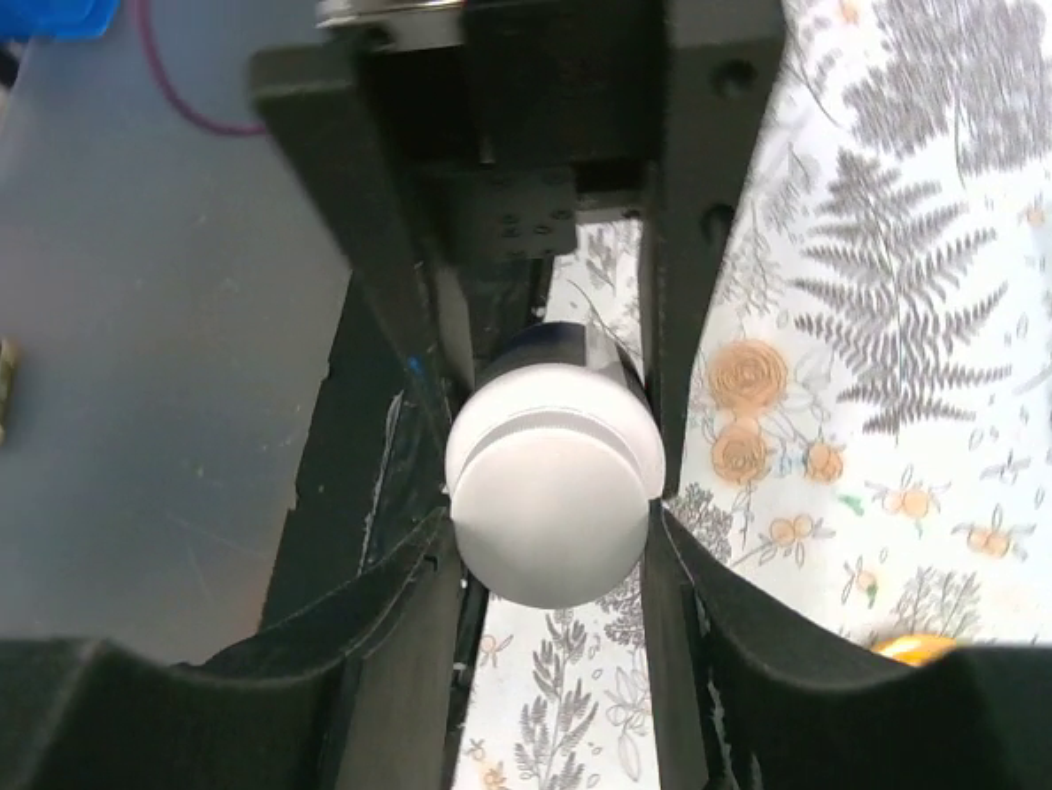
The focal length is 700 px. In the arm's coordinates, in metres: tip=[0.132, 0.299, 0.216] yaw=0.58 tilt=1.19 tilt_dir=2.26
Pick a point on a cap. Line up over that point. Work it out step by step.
Cap: at (555, 502)
Spot straight below the gripper: (553, 522)
Error right in the image: about 0.005 m
Error up in the image: about 0.002 m
Image right, in the arm's axes = (cos(yaw), sin(yaw)) = (cos(0.58), sin(0.58)) = (0.836, 0.548)
Image up, in the arm's axes = (-sin(yaw), cos(yaw)) = (-0.548, 0.836)
Move = error right * image right + error up * image up = 0.005 * (0.836, 0.548) + 0.002 * (-0.548, 0.836) = (0.003, 0.004) m
New position = tip + move = (0.132, 0.299) + (0.003, 0.004) = (0.135, 0.303) m
Length of the move = sqrt(0.003^2 + 0.004^2) = 0.005 m
Lined up before the move (within 0.02 m)? 0.005 < 0.02, so yes
